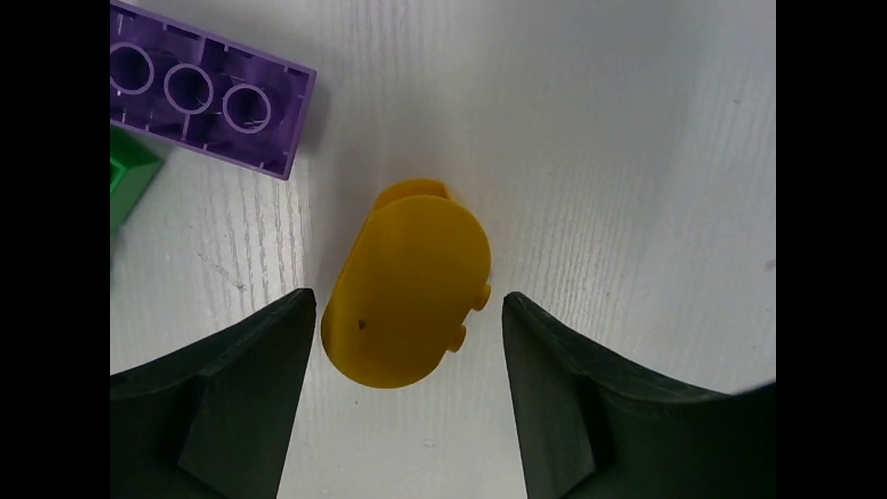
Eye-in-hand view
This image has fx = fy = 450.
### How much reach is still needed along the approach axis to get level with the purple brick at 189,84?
3.0 cm

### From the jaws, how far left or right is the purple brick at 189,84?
left 6.0 cm

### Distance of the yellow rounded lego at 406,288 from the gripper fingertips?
2.2 cm

